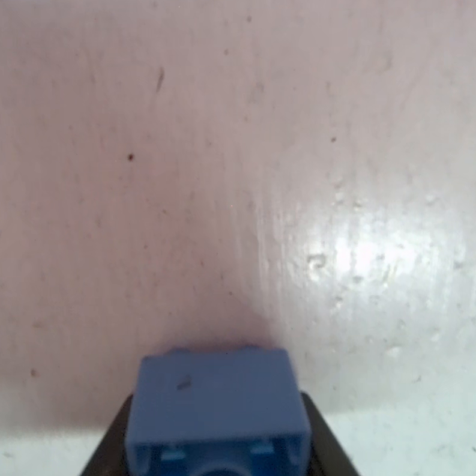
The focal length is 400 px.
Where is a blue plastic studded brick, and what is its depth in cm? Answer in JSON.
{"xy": [219, 424], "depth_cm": 7.3}
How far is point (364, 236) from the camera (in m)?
0.085
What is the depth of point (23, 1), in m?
0.068
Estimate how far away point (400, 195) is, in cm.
8.2
